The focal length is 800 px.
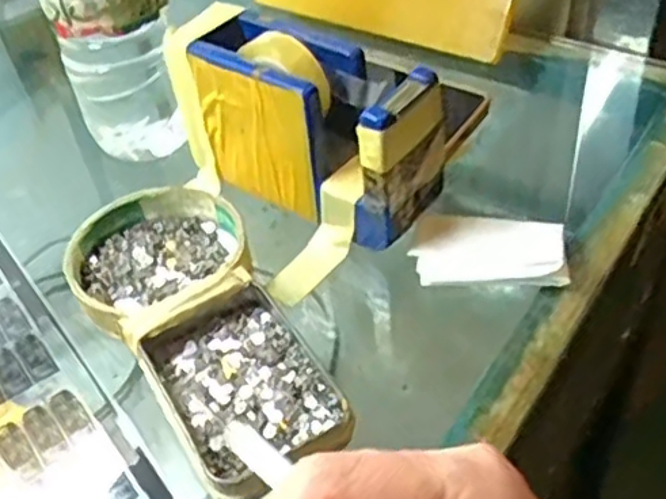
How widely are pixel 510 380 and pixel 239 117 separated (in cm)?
17.5

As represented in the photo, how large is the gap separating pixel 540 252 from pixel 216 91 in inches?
6.72

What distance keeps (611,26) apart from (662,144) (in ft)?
0.412

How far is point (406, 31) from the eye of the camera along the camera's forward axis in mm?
525

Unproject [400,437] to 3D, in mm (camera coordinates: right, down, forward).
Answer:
(49, 135, 572)

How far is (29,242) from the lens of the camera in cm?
68.7

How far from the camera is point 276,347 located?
0.339m

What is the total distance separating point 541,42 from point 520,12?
1.02 inches

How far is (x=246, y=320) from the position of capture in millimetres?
356

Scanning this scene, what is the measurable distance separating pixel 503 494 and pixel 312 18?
434 millimetres

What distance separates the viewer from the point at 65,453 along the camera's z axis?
31.0 cm

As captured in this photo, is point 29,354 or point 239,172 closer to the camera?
point 29,354

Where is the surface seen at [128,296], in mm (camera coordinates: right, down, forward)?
(-95, 22, 367)

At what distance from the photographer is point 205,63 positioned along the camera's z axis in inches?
14.84

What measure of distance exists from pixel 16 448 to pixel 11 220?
0.443 meters

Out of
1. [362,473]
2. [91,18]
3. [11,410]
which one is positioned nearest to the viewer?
[362,473]

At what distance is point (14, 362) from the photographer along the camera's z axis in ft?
1.128

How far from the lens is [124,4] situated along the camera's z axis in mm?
388

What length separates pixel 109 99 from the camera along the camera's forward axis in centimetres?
43.0

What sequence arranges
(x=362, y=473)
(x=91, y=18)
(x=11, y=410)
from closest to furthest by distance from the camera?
(x=362, y=473)
(x=11, y=410)
(x=91, y=18)

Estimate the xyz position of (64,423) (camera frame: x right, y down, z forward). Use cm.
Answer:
(-10.8, 7.0, 31.9)

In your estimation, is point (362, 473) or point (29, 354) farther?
point (29, 354)
